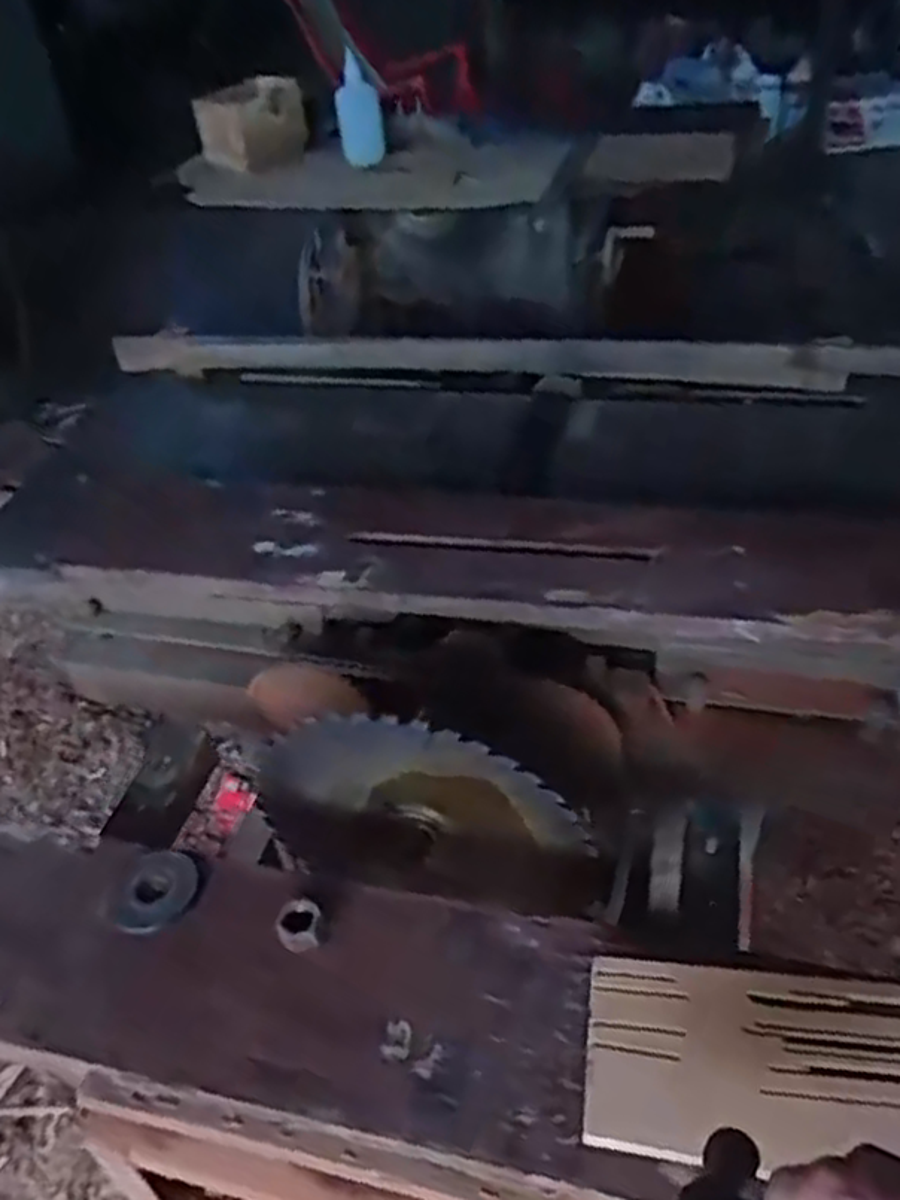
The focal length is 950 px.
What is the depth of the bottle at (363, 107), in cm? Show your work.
Endpoints: (347, 47), (367, 168)
True size ~ 22.0 cm
Apparent size = sqrt((367 - 347)**2 + (168 - 47)**2) = 123 px
Distance = focal length * true size / apparent size = 950 * 22.0 / 123 = 169.9 cm
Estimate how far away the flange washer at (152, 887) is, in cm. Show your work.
Endpoints: (120, 892), (198, 892)
True size ~ 6.5 cm
Apparent size = 198 - 120 = 78 px
Distance = focal length * true size / apparent size = 950 * 6.5 / 78 = 79.2 cm
